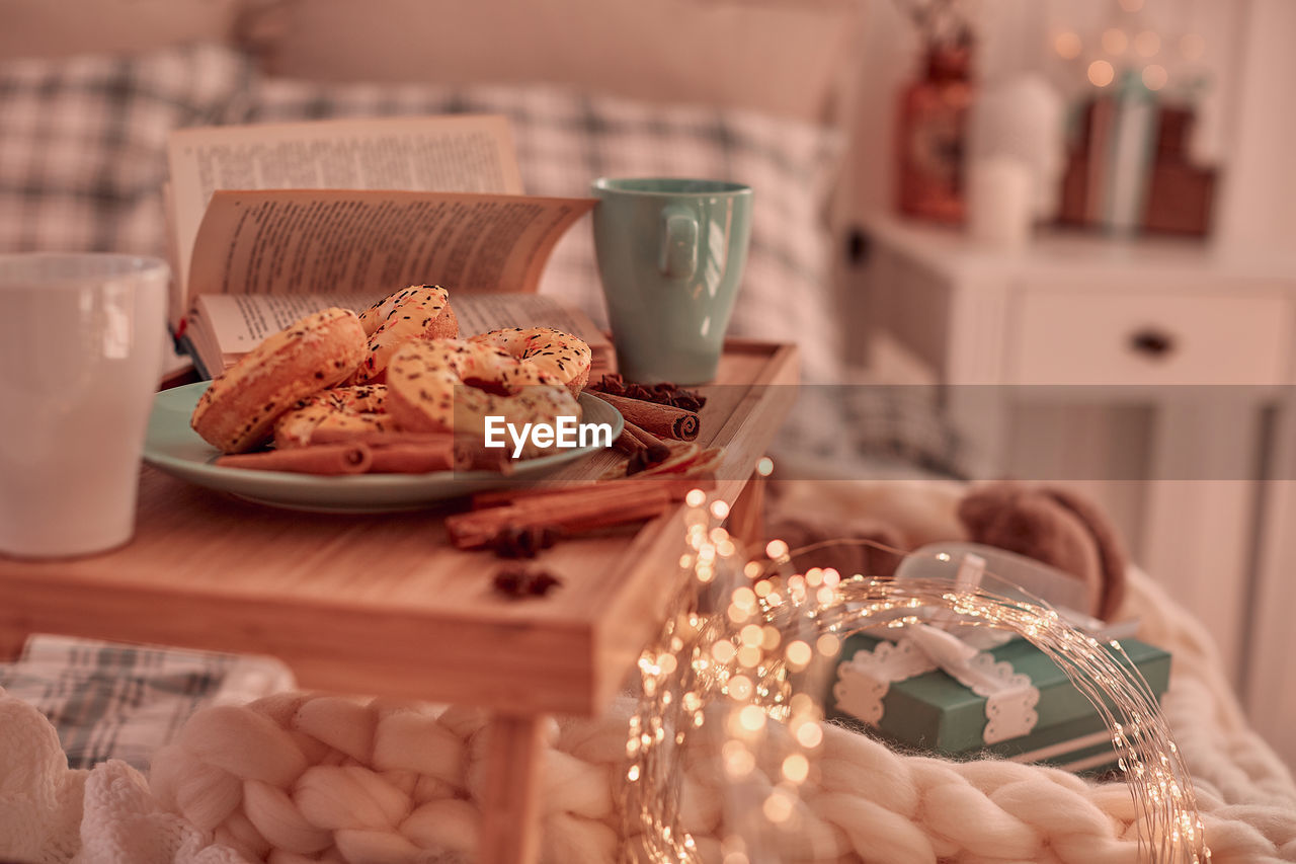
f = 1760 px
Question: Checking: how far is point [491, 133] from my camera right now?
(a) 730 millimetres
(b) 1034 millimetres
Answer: b

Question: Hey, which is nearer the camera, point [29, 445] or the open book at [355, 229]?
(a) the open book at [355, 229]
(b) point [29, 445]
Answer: b

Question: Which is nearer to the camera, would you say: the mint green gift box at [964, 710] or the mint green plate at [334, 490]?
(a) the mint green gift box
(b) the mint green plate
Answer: b

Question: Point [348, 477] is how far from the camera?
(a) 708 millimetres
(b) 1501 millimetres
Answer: a

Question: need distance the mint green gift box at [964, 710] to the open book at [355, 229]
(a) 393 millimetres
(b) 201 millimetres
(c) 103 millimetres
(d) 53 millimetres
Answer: a

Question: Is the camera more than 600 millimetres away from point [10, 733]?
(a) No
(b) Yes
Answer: b

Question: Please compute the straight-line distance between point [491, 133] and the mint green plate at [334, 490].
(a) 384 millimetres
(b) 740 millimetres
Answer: a

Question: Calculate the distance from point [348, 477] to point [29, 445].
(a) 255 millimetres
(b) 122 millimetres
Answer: b

